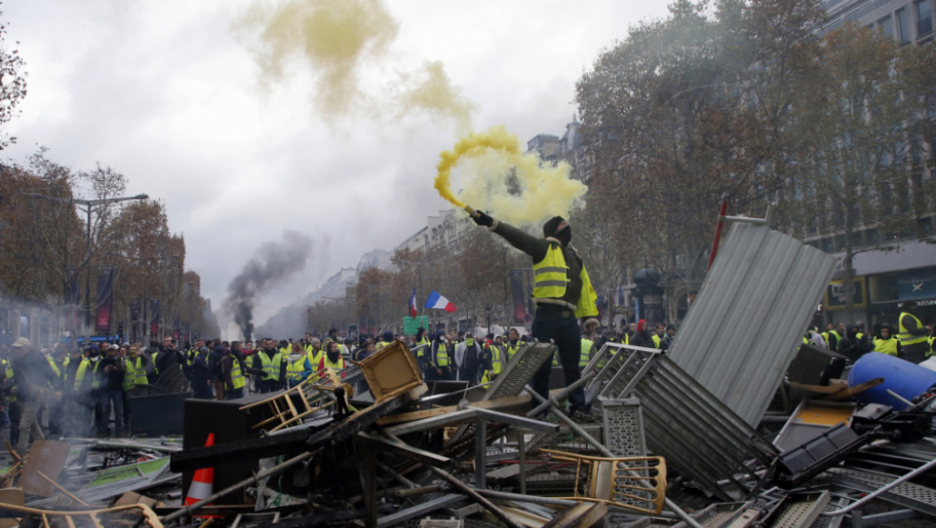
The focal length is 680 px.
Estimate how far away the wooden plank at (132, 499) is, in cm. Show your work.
Endpoints: (115, 501), (156, 502)
Actual size ~ 30.0 cm
Size in the image = sqrt((156 - 115)**2 + (502 - 501)**2) = 41 px
Depth = focal length * actual size / size in the image = 680 * 30.0 / 41 = 497.6 cm
